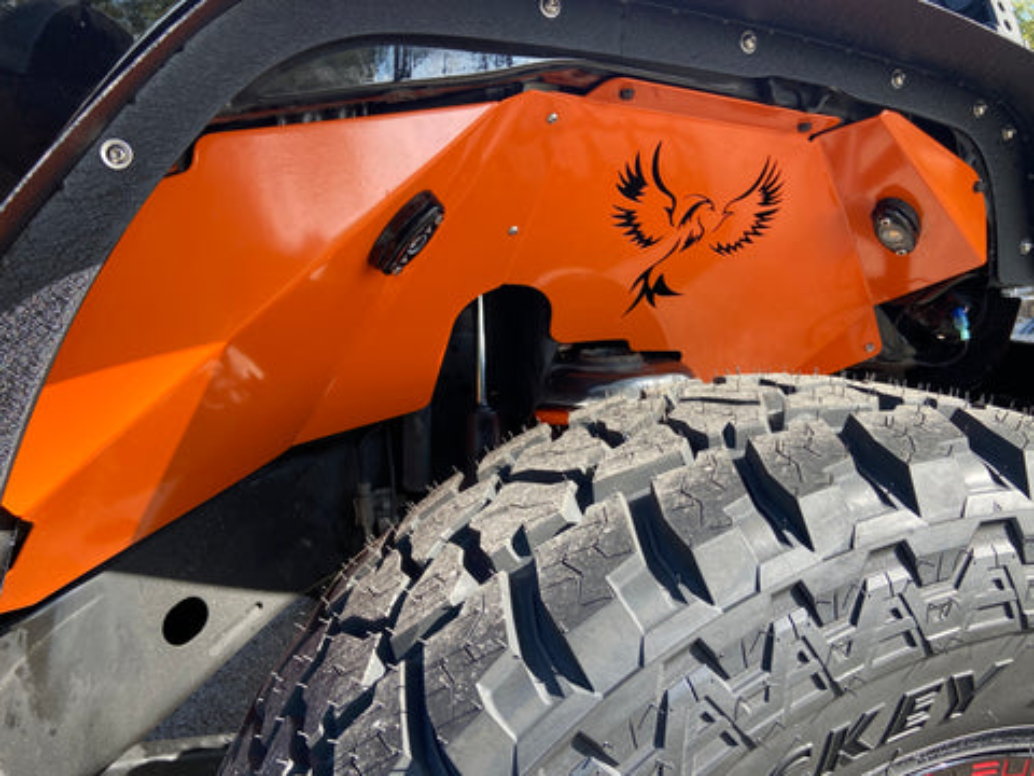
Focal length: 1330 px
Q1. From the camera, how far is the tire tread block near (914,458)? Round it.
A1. 63 cm.

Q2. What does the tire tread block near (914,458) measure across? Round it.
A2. 4 cm.

